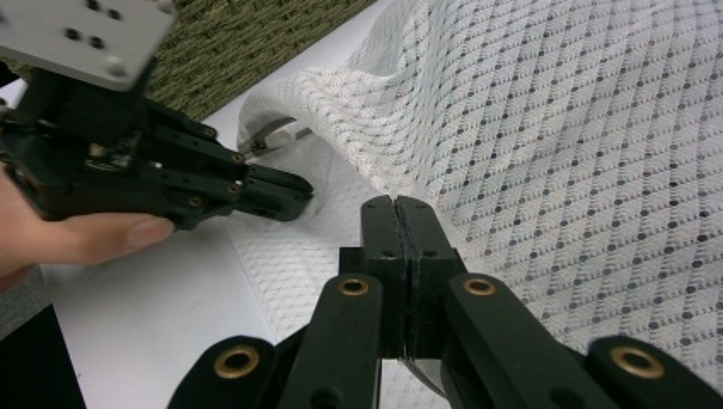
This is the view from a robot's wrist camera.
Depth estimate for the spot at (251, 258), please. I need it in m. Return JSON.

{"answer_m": 0.226}

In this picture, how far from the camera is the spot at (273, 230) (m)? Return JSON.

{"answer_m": 0.233}

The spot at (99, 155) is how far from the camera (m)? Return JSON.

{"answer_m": 0.165}

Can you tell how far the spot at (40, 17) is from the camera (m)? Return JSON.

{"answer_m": 0.123}

